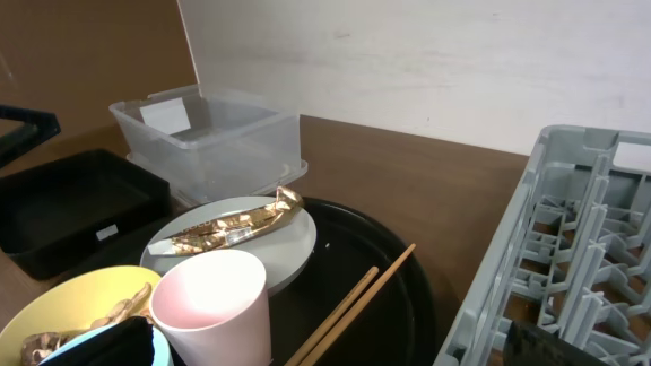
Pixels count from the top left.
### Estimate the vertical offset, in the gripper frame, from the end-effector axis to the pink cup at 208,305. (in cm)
You'd move 11.3 cm down.

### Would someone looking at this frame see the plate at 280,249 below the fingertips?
No.

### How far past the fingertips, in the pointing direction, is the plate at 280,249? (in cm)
Close to 27.4 cm.

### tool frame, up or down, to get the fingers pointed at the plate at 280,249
You'd move down.

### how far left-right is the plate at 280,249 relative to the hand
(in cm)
5.2 cm to the left, approximately.

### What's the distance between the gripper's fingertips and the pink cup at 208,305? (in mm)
Close to 204 mm.

